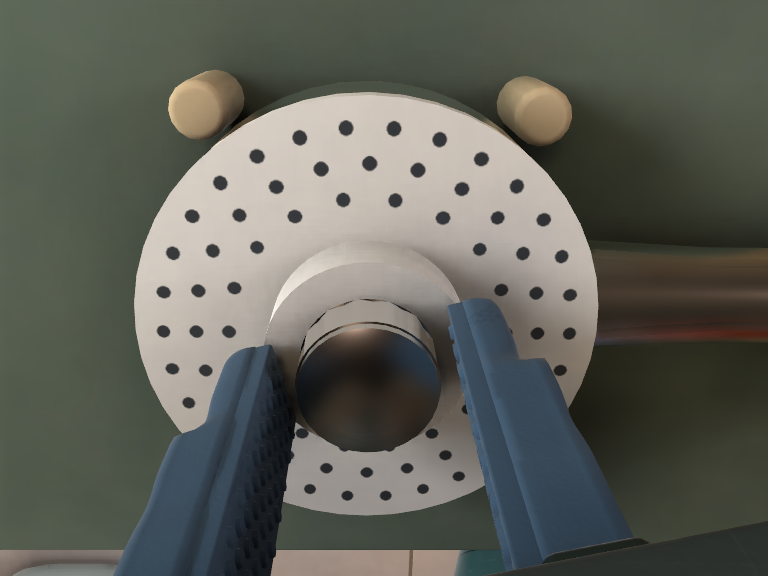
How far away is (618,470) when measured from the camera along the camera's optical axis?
232 mm

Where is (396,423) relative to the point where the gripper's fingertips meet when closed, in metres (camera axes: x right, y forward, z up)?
(0.006, -0.010, -0.011)

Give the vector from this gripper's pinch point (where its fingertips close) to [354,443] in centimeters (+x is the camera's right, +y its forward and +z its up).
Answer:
(-0.3, -0.7, -1.6)

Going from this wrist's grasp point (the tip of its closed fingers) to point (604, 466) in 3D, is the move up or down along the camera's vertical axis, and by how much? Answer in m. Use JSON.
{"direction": "down", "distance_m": 0.043}

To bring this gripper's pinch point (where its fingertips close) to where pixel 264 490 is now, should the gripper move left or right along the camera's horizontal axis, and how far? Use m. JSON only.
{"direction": "left", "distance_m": 0.018}

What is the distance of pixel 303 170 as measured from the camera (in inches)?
5.95

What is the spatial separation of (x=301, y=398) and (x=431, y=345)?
29 mm

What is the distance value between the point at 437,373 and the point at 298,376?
0.028 meters

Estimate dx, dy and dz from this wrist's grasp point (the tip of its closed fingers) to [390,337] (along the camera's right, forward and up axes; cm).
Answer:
(0.5, -1.6, 0.7)

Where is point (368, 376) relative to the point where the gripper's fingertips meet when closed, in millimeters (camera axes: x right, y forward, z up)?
(0, -15, -1)

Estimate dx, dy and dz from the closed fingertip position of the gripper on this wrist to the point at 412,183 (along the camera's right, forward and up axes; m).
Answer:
(0.009, 0.001, 0.039)

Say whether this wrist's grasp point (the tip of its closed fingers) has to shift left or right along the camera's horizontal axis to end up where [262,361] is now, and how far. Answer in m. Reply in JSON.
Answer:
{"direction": "left", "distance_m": 0.021}

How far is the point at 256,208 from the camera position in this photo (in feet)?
0.506

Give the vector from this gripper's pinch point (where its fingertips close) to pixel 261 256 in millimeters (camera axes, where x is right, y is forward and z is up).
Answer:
(-25, 7, 24)

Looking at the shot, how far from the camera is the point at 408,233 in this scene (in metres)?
0.157

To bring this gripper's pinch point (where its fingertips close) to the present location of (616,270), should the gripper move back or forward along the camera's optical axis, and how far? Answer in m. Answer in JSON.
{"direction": "forward", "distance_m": 0.026}

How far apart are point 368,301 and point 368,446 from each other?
0.099 ft

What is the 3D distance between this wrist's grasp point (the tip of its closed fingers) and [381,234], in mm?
29

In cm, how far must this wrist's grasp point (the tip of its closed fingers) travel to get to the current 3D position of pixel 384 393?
1.4

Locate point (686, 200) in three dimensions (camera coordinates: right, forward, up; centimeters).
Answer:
(8.5, 19.6, 2.5)
